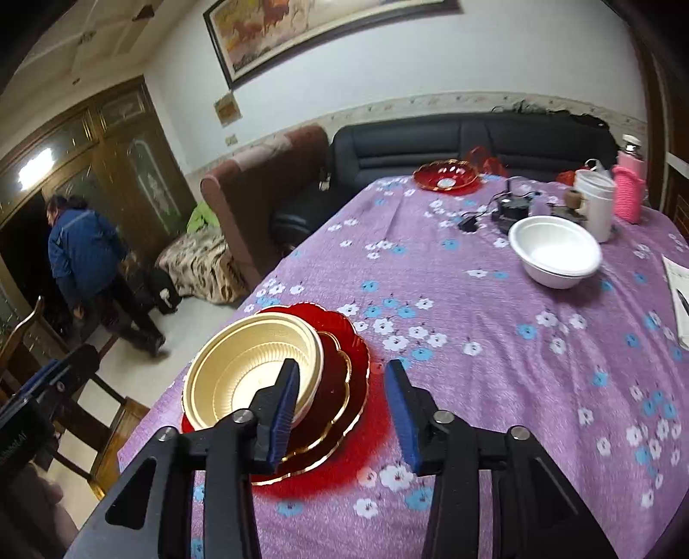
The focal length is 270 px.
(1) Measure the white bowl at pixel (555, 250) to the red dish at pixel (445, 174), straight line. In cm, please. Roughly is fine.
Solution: 40 cm
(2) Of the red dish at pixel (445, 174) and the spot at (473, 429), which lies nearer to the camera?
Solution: the spot at (473, 429)
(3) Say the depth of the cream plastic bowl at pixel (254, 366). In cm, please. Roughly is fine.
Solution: 28 cm
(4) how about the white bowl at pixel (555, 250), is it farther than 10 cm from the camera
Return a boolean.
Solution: true
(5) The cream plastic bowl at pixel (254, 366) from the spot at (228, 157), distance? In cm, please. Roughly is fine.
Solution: 266 cm
